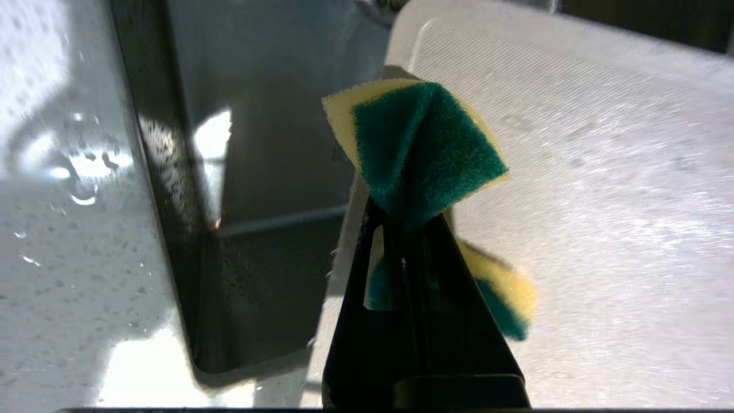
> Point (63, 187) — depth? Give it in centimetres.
approx. 17.1 centimetres
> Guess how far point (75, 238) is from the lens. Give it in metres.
approx. 0.177 metres
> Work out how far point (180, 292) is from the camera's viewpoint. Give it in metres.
approx. 0.210 metres
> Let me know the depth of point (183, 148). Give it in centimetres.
approx. 34.8 centimetres
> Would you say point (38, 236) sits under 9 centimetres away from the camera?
no
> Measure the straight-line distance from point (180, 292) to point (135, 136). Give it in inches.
approx. 3.5 inches
